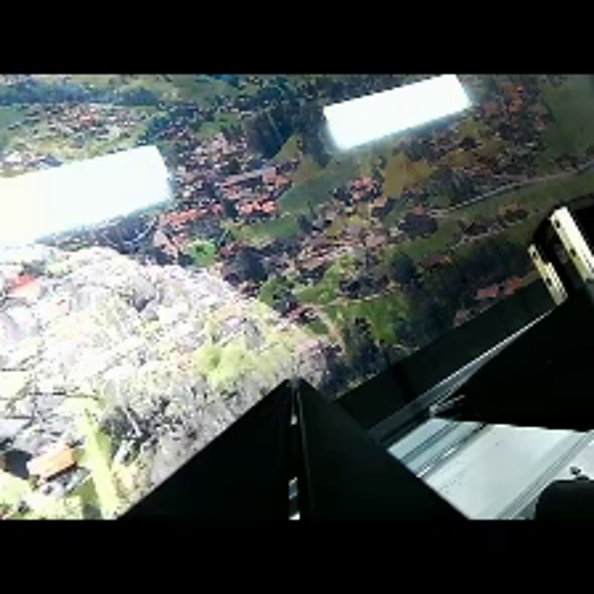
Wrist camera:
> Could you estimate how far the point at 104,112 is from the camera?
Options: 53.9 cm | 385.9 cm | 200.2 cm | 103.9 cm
53.9 cm
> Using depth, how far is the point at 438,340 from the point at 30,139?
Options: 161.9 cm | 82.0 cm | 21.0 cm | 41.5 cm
41.5 cm
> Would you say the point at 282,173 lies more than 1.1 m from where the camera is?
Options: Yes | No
No
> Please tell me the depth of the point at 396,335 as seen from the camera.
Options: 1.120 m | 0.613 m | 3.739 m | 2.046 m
0.613 m
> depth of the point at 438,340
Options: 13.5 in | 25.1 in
25.1 in
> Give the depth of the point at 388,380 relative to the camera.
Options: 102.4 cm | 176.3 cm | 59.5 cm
59.5 cm
